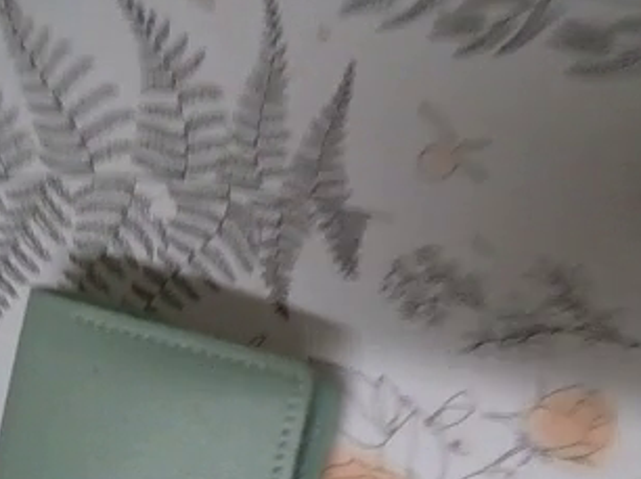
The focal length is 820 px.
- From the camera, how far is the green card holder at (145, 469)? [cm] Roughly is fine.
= 18
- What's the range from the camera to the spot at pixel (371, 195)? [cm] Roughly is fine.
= 19
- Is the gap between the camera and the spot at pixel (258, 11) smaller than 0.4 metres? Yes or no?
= yes
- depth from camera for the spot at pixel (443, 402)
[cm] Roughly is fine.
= 18
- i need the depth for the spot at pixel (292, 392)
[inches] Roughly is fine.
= 7
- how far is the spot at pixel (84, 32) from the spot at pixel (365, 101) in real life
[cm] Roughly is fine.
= 8
